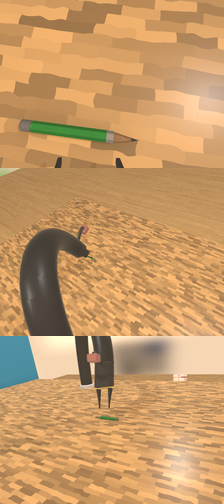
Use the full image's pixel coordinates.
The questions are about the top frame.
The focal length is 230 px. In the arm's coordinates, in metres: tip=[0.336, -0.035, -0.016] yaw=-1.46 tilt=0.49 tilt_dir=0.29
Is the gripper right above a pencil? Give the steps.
Pencil: pixel (73, 132)
Spot straight below the gripper: (91, 156)
Error right in the picture: about -0.014 m
Error up in the picture: about 0.019 m
Picture right, in the arm's axes = (cos(yaw), sin(yaw)) = (cos(-1.46), sin(-1.46)) = (0.111, -0.994)
Picture up, in the arm's axes = (-sin(yaw), cos(yaw)) = (0.994, 0.111)
Move = error right * picture right + error up * picture up = -0.014 * (0.111, -0.994) + 0.019 * (0.994, 0.111) = (0.017, 0.016) m
Target = tip + move = (0.336, -0.035) + (0.017, 0.016) = (0.353, -0.019) m
Distance to move = sqrt(0.017^2 + 0.016^2) = 0.023 m
Lined up (within 0.02 m)? 0.023 >= 0.02, so no
